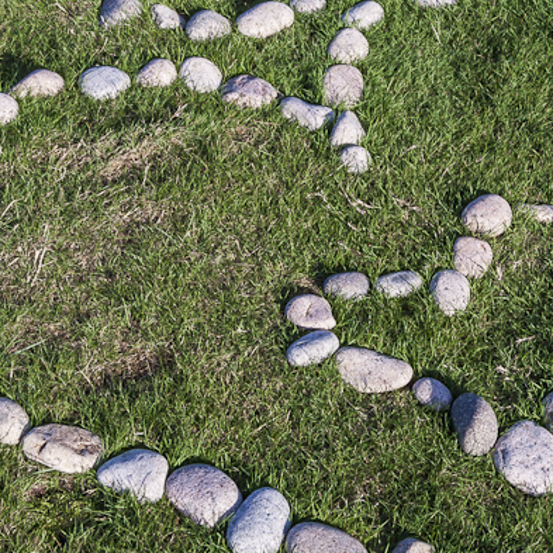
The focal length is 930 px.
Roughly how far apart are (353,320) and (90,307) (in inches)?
27.3

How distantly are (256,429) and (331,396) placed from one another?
0.20m

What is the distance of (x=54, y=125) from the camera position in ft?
9.41

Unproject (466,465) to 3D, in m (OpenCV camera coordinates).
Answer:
(0.45, 0.44, 2.20)

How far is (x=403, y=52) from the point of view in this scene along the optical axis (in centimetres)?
306

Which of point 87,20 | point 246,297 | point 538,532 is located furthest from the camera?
point 87,20

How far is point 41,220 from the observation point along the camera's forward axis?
2.68 m

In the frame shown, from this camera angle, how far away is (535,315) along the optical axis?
2.46m

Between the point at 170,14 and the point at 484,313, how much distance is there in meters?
1.50

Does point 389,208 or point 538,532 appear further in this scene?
point 389,208

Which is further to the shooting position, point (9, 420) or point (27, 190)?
point (27, 190)

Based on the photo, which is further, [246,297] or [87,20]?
[87,20]

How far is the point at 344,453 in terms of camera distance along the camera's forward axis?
2243 mm

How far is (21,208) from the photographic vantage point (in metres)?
2.70

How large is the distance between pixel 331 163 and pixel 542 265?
695mm

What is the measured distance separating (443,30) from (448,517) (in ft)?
5.70

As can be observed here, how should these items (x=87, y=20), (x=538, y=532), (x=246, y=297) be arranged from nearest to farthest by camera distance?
1. (x=538, y=532)
2. (x=246, y=297)
3. (x=87, y=20)

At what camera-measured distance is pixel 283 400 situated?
2336 mm

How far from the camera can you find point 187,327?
247 centimetres

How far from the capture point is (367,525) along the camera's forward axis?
2124 millimetres

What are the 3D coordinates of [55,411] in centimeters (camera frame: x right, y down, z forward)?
(-52, 32, 232)

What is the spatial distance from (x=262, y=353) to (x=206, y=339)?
0.15 m

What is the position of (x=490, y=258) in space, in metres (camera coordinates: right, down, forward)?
(0.60, -0.05, 2.57)
